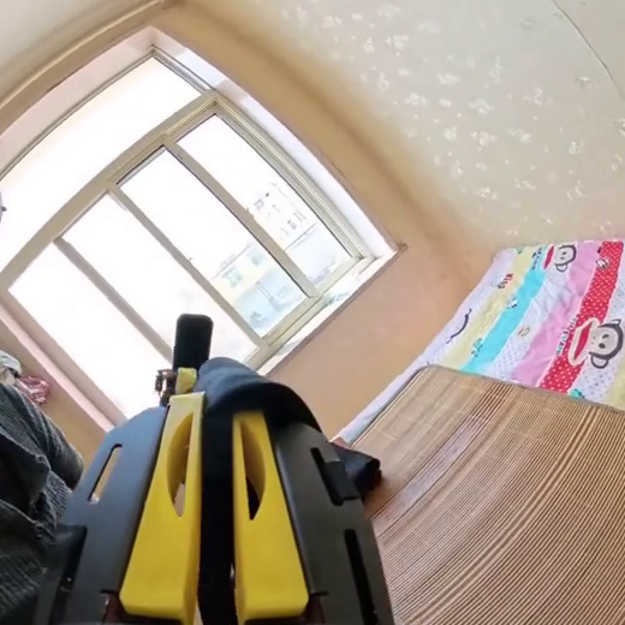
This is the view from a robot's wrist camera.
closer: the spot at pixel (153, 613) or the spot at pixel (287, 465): the spot at pixel (153, 613)
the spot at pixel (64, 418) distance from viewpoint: 1276 mm
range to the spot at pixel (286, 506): 71 mm
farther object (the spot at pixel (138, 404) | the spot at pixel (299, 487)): the spot at pixel (138, 404)
